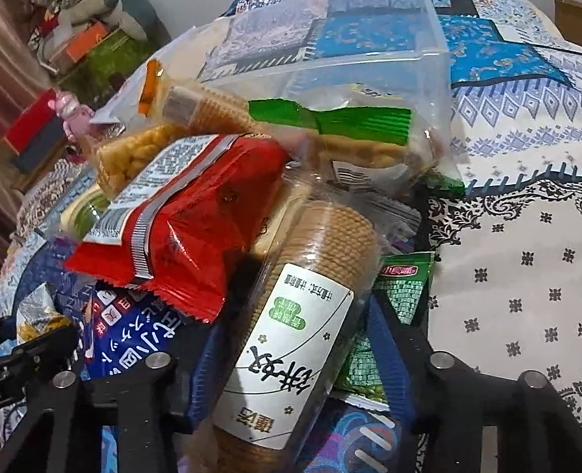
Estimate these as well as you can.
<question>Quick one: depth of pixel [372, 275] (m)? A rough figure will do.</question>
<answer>0.12 meters</answer>
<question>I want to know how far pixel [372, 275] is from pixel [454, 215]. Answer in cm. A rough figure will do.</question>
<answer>7 centimeters</answer>
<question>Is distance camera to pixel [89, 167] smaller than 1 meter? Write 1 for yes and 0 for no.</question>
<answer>1</answer>
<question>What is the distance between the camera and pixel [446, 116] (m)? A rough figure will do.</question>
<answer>0.17 meters</answer>
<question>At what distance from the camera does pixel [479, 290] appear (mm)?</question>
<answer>126 millimeters</answer>
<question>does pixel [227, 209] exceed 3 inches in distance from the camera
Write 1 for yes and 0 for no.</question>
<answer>1</answer>
